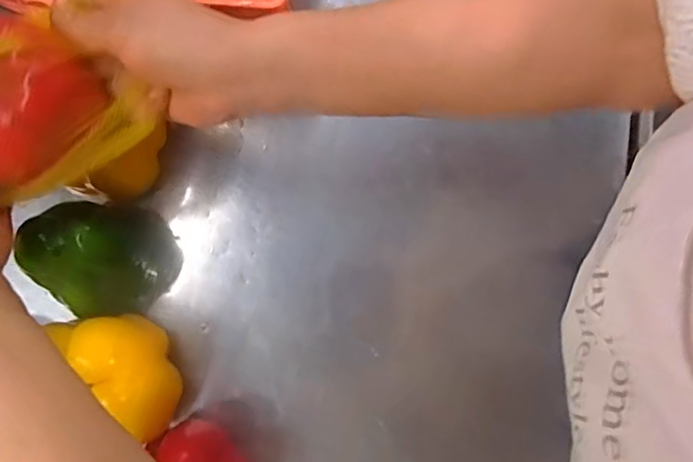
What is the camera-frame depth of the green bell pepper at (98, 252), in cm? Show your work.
Opposite edges: (14, 260), (182, 260)
Actual size parallel to the image plane ≈ 12.1 cm
Size in pixels = 182 - 14 = 168 px
Focal length ≈ 560 px
Distance from the camera = focal length · actual size / size in pixels = 560 · 12.1 / 168 = 40.3 cm
